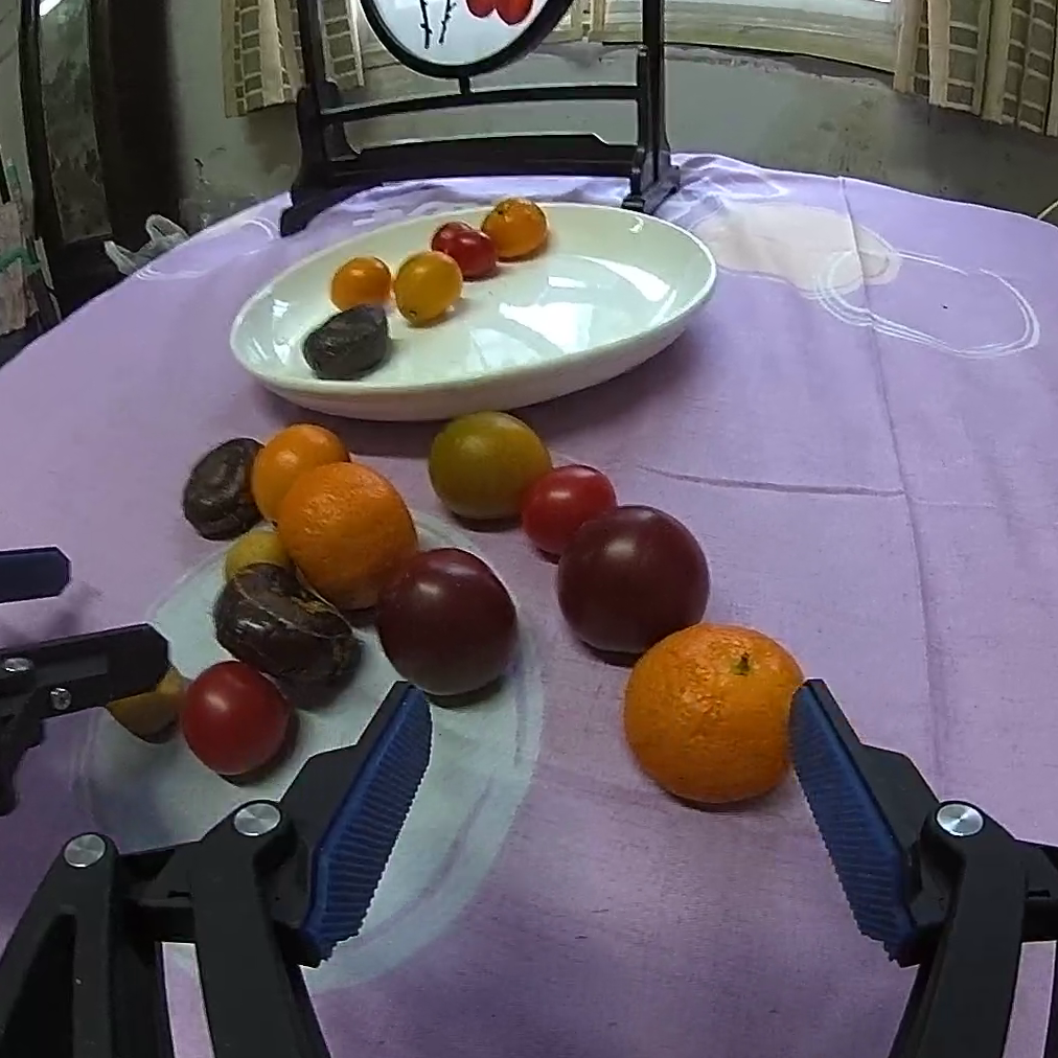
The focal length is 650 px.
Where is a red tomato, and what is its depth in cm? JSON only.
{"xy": [570, 496], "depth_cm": 19.8}
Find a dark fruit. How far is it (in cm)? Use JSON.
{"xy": [635, 571], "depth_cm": 16.0}
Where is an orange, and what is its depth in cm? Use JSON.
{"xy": [710, 698], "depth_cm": 13.1}
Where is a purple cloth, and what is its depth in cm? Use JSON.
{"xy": [942, 462], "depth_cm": 23.8}
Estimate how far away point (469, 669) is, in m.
0.158
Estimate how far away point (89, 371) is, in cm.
32.8
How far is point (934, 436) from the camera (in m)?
0.251
